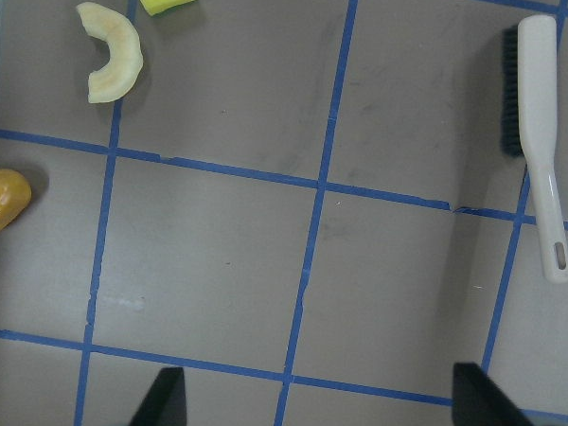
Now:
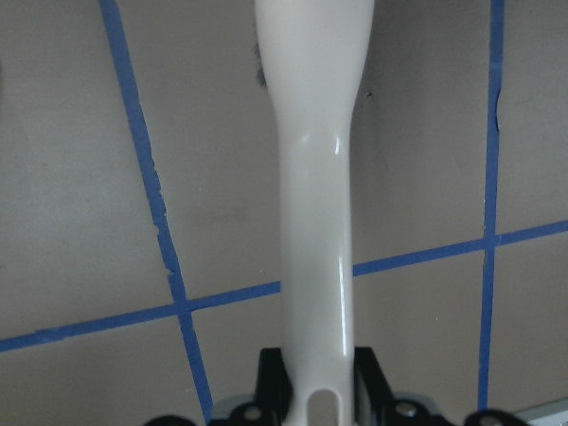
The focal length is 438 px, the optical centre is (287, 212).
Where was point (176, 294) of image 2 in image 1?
[85, 338]
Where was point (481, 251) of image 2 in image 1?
[279, 382]
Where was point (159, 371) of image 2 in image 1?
[58, 382]
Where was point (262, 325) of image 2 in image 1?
[128, 377]
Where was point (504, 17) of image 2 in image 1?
[314, 247]
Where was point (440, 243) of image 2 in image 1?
[253, 366]
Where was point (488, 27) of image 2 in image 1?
[303, 249]
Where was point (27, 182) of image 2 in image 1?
[35, 249]
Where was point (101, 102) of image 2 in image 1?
[87, 223]
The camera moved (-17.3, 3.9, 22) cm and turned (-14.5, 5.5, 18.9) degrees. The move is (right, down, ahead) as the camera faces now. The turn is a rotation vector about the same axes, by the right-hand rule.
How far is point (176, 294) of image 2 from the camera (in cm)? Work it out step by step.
In image 1: (85, 338)
Lens distortion: small
With the camera's turn undone = (85, 338) rotated by (14.5, -5.5, -18.9) degrees = (80, 292)
Disparity in x = 80 − 176 = -96 px
Pixels from centre = 80 − 287 = -207 px
Depth = (focal length × move right − pixels from centre × move ahead) / disparity = (438 × (-17.3) − (-207) × 22) / (-96) = (-7577.4 − (-4554)) / (-96) = -3023.4 / (-96) = 31.5 cm
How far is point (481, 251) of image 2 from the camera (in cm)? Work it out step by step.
In image 1: (279, 382)
Lens distortion: small
With the camera's turn undone = (279, 382) rotated by (14.5, -5.5, -18.9) degrees = (274, 266)
Disparity in x = 274 − 481 = -207 px
Pixels from centre = 274 − 287 = -13 px
Depth = (focal length × move right − pixels from centre × move ahead) / disparity = (438 × (-17.3) − (-13) × 22) / (-207) = (-7577.4 − (-286)) / (-207) = -7291.4 / (-207) = 35.2 cm
